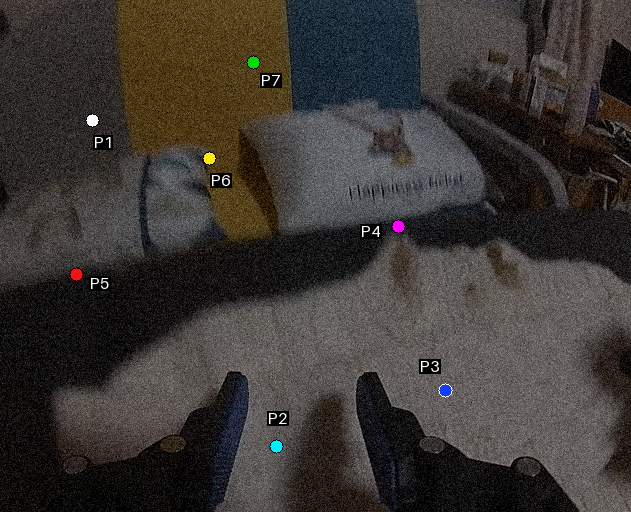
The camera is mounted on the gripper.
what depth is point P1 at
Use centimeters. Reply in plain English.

Point P1 has a depth from the camera of 58.9 cm.

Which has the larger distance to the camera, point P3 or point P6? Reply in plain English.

Comparing point P6 and point P3, the more distant object is point P6.

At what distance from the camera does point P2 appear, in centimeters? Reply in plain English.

Point P2 appears at a camera distance of 11.9 cm.

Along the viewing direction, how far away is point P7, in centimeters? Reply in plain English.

Point P7 appears at a camera distance of 65.9 cm.

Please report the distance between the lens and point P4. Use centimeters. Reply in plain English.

From the lens, point P4 is about 29.9 cm away.

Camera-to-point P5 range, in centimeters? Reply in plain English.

The distance from the camera to point P5 is 23.8 cm.

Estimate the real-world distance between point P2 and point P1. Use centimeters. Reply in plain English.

The actual distance between point P2 and point P1 is close to 77.7 cm.

